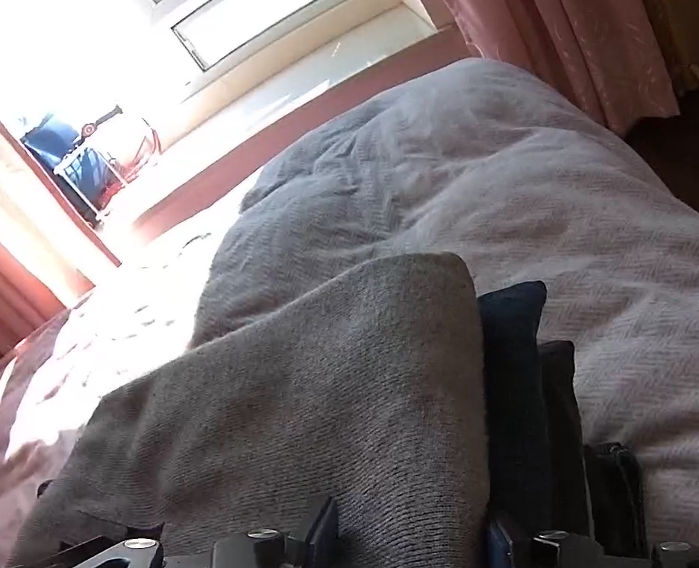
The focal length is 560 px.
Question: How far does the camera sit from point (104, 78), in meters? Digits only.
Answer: 2.046

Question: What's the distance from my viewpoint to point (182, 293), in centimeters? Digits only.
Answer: 80.7

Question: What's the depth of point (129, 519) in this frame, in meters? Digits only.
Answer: 0.192

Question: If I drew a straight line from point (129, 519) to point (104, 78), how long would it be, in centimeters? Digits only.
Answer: 228.9

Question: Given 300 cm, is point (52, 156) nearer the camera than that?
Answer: yes

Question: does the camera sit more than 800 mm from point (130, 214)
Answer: yes

